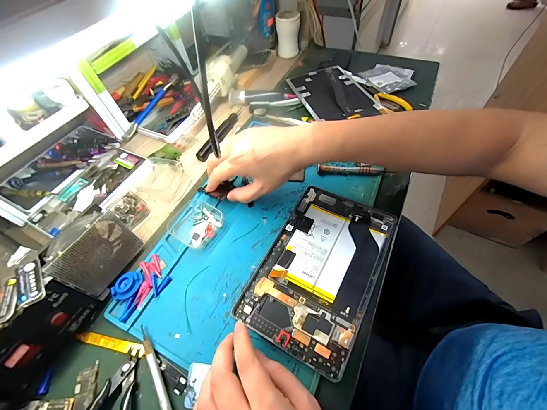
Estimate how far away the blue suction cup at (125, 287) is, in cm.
30.3
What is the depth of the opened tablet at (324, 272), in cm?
30.3
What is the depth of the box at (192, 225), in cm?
34.8
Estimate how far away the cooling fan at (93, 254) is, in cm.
29.1
